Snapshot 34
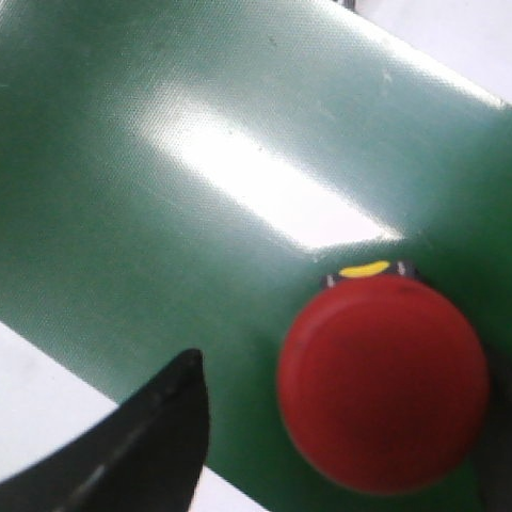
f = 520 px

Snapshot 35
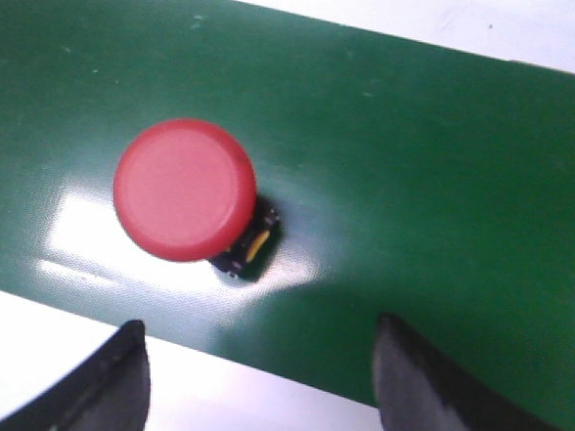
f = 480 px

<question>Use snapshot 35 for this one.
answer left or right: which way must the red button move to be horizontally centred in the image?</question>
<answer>Right.</answer>
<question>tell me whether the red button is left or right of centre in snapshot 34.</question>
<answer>Right.</answer>
